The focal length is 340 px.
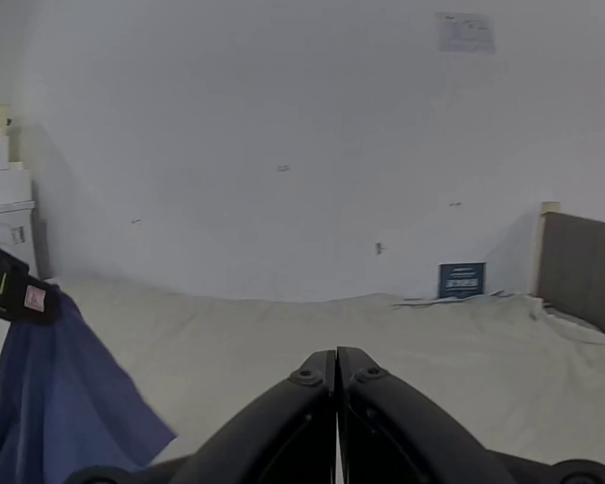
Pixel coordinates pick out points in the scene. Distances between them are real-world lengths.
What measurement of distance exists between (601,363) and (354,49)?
119.4 cm

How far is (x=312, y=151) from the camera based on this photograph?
1.149m

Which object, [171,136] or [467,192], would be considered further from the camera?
[171,136]

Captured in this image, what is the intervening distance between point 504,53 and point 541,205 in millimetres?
583

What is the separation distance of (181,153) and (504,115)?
122.1cm

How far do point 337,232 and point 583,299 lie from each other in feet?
2.693

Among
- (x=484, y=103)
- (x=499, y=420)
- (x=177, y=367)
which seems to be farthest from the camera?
(x=484, y=103)

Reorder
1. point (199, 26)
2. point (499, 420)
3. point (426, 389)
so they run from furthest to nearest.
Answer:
point (199, 26), point (426, 389), point (499, 420)

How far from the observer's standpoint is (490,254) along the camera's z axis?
43.58 inches

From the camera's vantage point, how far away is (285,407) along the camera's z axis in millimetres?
77

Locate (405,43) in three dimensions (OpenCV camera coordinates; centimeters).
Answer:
(35.2, -69.8, 101.8)

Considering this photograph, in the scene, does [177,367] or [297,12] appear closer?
[177,367]

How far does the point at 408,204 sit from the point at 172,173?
0.900m

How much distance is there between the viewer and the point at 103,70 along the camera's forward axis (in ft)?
4.059

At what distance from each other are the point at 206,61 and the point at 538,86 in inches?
50.02

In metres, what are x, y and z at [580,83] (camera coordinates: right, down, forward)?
(1.067, -0.591, 0.908)

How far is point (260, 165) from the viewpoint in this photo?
1189mm

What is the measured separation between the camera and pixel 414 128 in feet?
3.526

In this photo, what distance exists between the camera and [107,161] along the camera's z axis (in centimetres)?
130.4

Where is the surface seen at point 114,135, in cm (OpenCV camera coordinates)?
(-82.0, -43.0, 127.6)

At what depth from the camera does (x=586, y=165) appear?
38.17 inches

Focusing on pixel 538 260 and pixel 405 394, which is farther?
pixel 538 260

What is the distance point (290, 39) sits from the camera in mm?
1084
